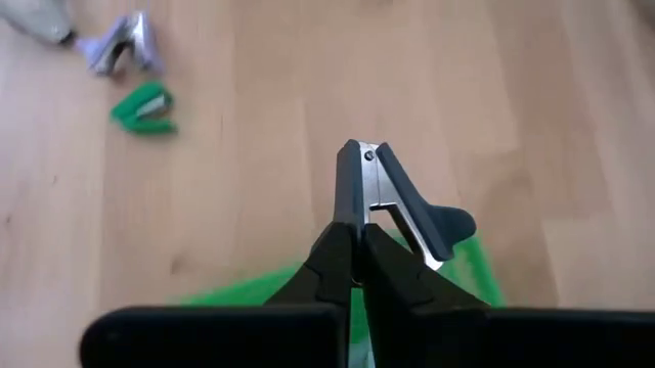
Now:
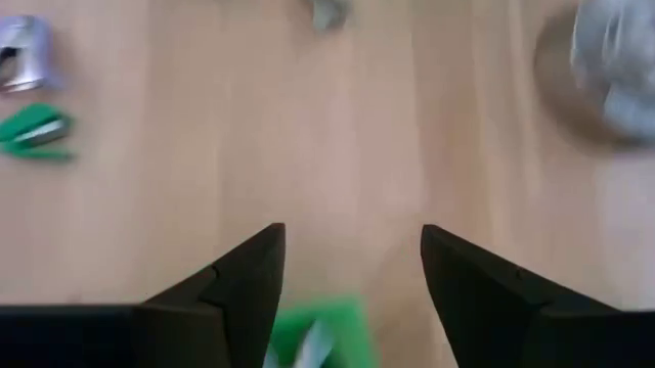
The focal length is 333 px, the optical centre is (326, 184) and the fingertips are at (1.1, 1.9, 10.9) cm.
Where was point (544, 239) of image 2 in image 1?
out of view
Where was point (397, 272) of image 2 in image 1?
[497, 214]
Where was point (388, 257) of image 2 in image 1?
[484, 199]
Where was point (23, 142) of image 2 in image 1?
[137, 117]
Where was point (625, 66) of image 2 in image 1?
out of view
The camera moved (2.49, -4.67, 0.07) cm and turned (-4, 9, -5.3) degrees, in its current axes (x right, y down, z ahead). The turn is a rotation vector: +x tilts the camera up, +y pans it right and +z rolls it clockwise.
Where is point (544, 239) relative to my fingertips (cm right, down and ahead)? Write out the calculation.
Match in image 1: out of view, so can't triangulate
Estimated depth ≈ 24.0 cm
Right of the camera ≈ 15.9 cm
Down from the camera ≈ 4.0 cm
Offset = (right, down, depth) - fingertips = (15.9, 4.0, 24.0) - (1.1, 1.9, 10.9) = (14.8, 2.1, 13.1) cm
Is that point where the fingertips would close? no
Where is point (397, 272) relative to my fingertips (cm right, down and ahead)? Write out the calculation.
Match in image 1: (497, 214)
Lens distortion: small
With the camera's turn undone = (497, 214) rotated by (4, -9, 5.3) degrees = (433, 202)
Disparity in y = 202 - 272 = -70 px
Pixels from centre = 202 - 184 = 18 px
Depth = (focal length · move down - pixels from centre · move ahead) / disparity = (333 · (-4.67) - 18 · 0.07) / (-70) = (-1555.11 - 1.26) / (-70) = -1556.37 / (-70) = 22.2 cm
Right of the camera = (x - centre x) · depth / focal length = (397 - 326) · 22.2 / 333 = 4.7 cm
Down from the camera = (y - centre y) · depth / focal length = (272 - 184) · 22.2 / 333 = 5.9 cm
Offset = (right, down, depth) - fingertips = (4.7, 5.9, 22.2) - (1.1, 1.9, 10.9) = (3.6, 4.0, 11.3) cm
Is that point where the fingertips would close? no
